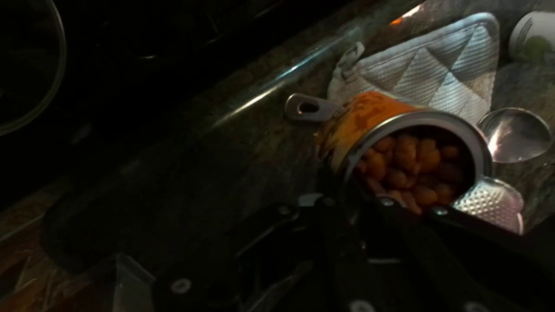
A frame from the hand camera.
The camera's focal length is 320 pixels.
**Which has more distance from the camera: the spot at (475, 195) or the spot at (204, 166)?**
The spot at (204, 166)

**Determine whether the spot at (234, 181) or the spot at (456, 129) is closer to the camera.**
The spot at (456, 129)

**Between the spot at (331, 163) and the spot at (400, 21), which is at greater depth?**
The spot at (400, 21)

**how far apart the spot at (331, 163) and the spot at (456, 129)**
6.6 cm

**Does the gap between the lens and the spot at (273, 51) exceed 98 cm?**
No

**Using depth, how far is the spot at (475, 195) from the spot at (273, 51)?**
32.6 cm

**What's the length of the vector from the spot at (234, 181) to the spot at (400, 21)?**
21.2 cm

